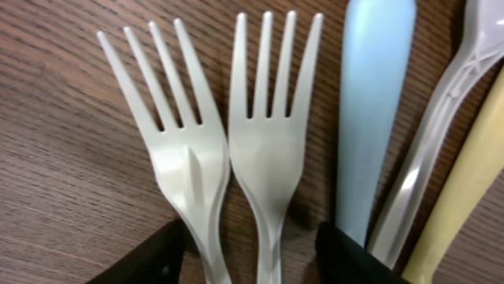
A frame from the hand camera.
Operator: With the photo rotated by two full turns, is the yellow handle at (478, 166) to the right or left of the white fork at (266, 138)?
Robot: Right.
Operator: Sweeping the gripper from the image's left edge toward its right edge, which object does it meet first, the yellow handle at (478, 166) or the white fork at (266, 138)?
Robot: The white fork.
